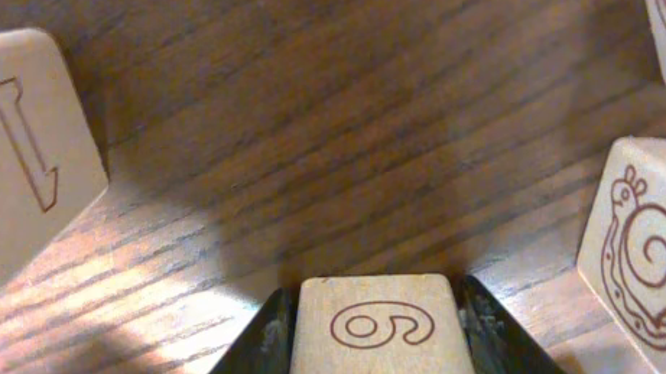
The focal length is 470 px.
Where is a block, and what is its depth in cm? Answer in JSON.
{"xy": [380, 350], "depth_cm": 7.7}
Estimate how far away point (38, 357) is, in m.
0.099
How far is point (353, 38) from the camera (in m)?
0.078
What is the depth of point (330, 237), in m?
0.091
